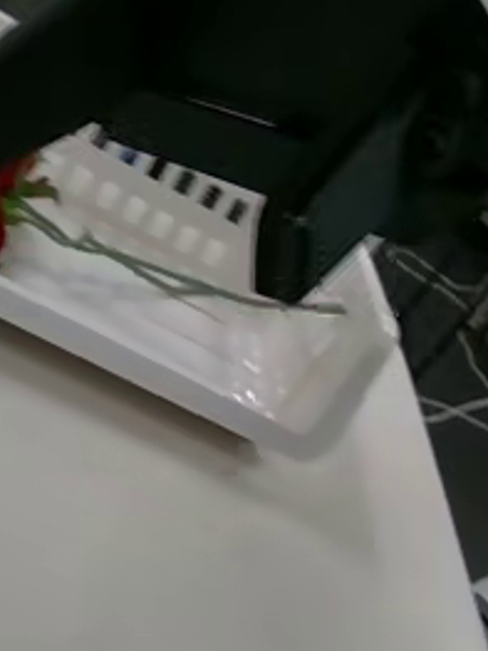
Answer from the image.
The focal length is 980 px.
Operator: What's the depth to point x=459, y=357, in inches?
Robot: 145.6 inches
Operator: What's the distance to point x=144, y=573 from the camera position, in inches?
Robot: 19.3 inches
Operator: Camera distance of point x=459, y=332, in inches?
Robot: 151.8 inches
